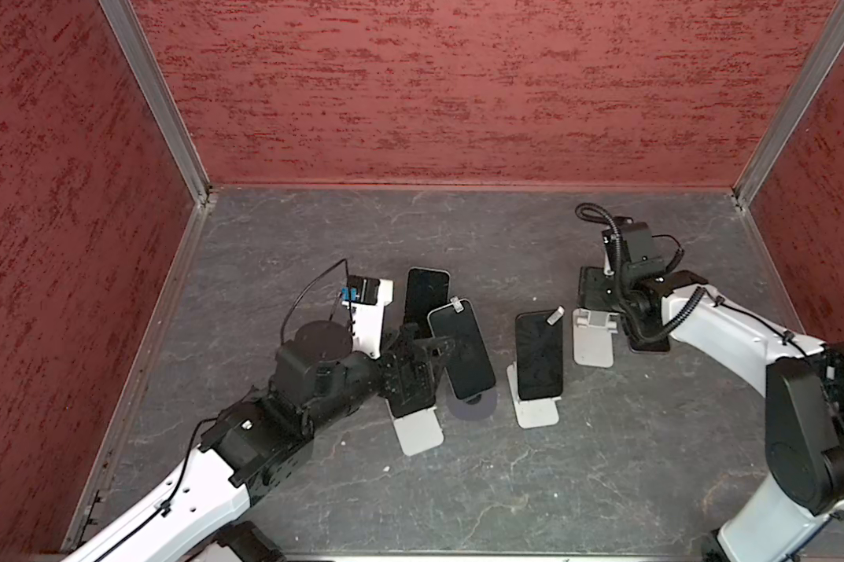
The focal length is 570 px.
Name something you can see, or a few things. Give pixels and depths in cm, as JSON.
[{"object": "middle black phone with tag", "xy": [541, 335], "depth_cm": 85.5}, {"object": "round dark purple stand", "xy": [477, 407], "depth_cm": 92.4}, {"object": "back black phone", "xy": [425, 288], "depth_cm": 94.4}, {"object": "tilted black phone with tag", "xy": [456, 325], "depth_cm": 85.9}, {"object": "front left white stand", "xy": [418, 431], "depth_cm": 88.8}]
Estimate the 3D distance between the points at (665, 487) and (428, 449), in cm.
35.9
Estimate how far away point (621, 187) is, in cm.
128.2
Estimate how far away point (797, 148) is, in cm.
110.4
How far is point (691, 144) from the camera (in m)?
1.173
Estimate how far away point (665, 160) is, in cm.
120.6
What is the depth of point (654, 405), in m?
0.932
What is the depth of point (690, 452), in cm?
88.4
